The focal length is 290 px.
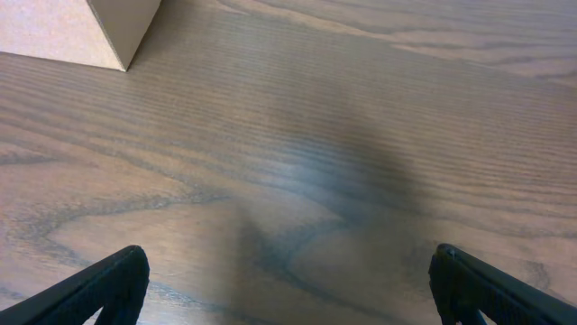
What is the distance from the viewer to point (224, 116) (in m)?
0.22

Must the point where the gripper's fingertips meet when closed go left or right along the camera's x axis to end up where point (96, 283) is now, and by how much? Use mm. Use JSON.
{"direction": "left", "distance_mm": 48}

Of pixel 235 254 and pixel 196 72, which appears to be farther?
pixel 196 72

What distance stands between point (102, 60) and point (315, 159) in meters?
0.18

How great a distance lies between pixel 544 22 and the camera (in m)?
0.32

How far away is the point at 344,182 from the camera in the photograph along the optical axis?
8.02 inches

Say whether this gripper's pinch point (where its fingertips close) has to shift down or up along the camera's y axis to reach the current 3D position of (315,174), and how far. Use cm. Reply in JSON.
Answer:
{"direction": "up", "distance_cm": 2.5}

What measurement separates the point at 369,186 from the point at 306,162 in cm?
4.6

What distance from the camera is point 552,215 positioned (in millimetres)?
209

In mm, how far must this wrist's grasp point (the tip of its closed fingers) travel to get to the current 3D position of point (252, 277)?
84

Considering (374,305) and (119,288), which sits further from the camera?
(374,305)

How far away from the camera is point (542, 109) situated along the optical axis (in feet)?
0.84

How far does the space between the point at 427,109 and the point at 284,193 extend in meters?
0.14

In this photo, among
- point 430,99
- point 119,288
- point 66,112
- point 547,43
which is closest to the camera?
point 119,288

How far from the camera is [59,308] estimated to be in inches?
2.52

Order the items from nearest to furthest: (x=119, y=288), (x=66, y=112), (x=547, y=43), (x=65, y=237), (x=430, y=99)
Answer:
(x=119, y=288)
(x=65, y=237)
(x=66, y=112)
(x=430, y=99)
(x=547, y=43)

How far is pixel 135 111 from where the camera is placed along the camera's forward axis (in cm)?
21.2

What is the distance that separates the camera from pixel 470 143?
23.1 centimetres

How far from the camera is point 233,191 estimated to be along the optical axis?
19.2 cm

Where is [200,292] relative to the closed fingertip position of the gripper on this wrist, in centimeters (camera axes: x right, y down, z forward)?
(-4.8, 3.9, 6.9)

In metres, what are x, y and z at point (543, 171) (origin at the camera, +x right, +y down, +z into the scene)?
(0.201, 0.008, 0.226)

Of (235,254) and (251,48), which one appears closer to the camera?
(235,254)

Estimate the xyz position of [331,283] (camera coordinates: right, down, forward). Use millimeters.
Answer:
(27, 73, 173)

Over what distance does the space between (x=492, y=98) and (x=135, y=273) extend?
29.7 centimetres

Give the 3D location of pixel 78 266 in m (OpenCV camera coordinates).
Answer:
(-0.116, 0.059, 0.163)

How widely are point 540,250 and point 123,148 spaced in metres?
0.29

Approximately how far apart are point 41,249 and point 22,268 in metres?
0.01
